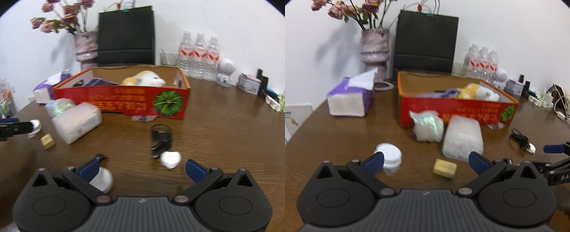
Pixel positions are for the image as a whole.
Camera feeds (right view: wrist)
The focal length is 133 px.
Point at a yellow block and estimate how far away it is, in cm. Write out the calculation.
Position in the image: (445, 168)
Opposite edges: (433, 165), (456, 172)
Span in the image = sqrt((456 - 433)^2 + (172 - 165)^2) = 24 px
Physical span: about 3.4 cm
Depth = focal length * physical span / span in the image = 133 * 3.4 / 24 = 18.8 cm
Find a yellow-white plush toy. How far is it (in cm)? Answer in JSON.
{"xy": [477, 91], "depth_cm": 36.0}
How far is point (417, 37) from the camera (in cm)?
46.3
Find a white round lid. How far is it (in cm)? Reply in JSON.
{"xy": [390, 157], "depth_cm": 17.3}
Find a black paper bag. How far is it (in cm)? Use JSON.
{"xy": [426, 43], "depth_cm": 47.9}
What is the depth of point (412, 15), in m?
0.41
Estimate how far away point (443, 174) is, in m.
0.18
